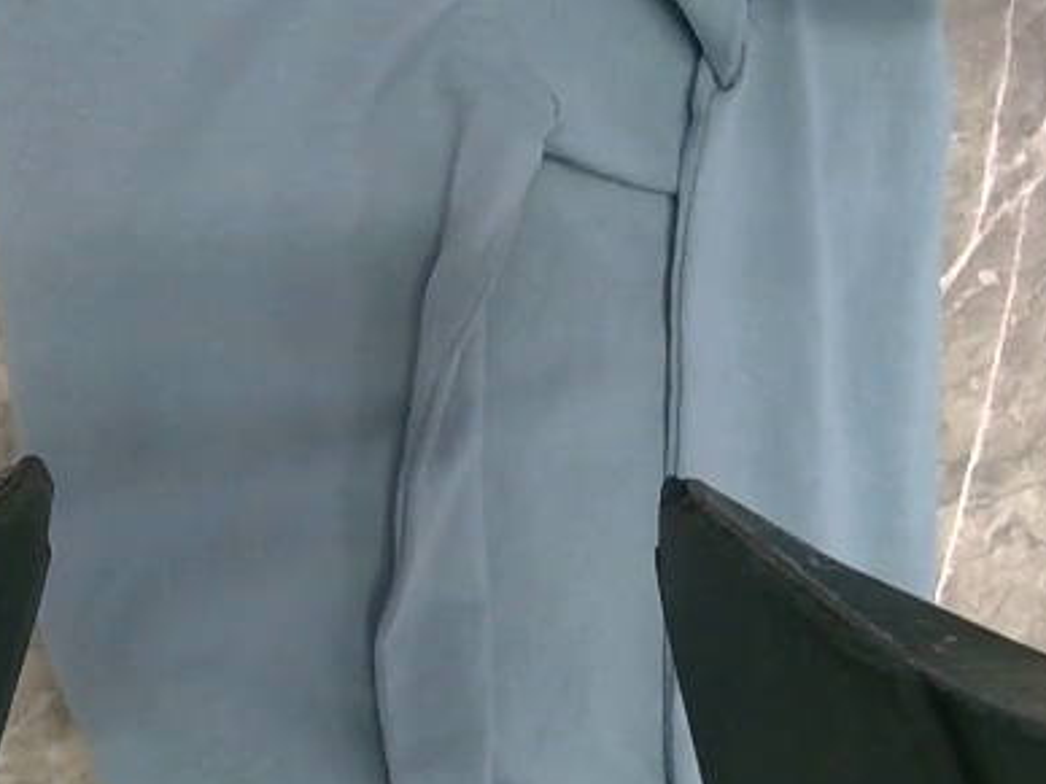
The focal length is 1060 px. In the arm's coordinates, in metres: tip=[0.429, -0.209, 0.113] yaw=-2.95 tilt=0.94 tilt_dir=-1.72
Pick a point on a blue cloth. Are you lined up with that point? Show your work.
Blue cloth: pixel (465, 160)
Where the gripper would land, going straight down: (190, 442)
Offset right in the picture ≈ 0.066 m
Offset up in the picture ≈ 0.068 m
Picture right, in the arm's axes = (cos(yaw), sin(yaw)) = (cos(-2.95), sin(-2.95)) = (-0.982, -0.190)
Picture up, in the arm's axes = (-sin(yaw), cos(yaw)) = (0.190, -0.982)
Move = offset right × picture right + offset up × picture up = 0.066 × (-0.982, -0.190) + 0.068 × (0.190, -0.982) = (-0.052, -0.079) m
New position = tip + move = (0.429, -0.209) + (-0.052, -0.079) = (0.377, -0.288) m
Length of the move = √((-0.052)² + (-0.079)²) = 0.095 m
Lined up (within 0.02 m)? 0.095 ≥ 0.02, so no
